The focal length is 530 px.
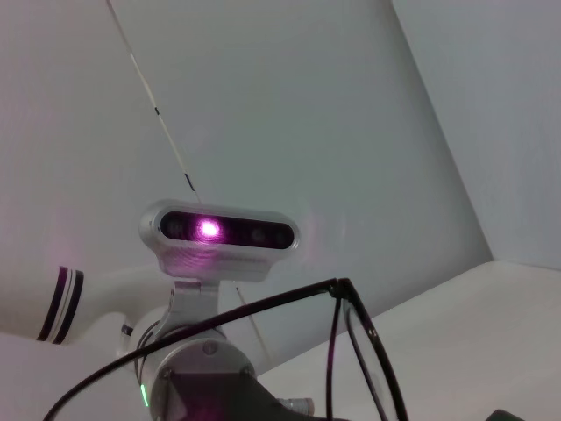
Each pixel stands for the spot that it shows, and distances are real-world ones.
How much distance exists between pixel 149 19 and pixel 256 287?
371 mm

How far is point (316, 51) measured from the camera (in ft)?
2.307

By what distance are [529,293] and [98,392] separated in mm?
560

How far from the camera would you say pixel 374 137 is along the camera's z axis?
74.5 centimetres

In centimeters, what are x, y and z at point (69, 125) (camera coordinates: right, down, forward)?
(-26.3, -10.5, 65.1)

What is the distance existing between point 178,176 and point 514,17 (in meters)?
0.426

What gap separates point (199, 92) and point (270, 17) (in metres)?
0.134

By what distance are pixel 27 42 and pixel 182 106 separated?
191mm

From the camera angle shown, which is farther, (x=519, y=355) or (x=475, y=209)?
(x=475, y=209)

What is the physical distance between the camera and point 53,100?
25.36 inches

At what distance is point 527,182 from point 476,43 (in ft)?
0.589

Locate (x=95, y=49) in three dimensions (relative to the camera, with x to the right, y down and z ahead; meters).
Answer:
(-0.231, -0.197, 0.651)

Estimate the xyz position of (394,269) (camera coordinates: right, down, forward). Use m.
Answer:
(0.157, 0.084, 0.775)

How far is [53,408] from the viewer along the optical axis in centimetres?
67.3

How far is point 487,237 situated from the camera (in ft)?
2.596

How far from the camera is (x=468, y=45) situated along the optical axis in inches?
24.88

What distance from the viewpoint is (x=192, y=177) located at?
68.9cm

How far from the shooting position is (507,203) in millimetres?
711

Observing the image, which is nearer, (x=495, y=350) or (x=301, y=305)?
(x=495, y=350)

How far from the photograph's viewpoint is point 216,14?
663 mm

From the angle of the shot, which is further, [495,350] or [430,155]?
[430,155]
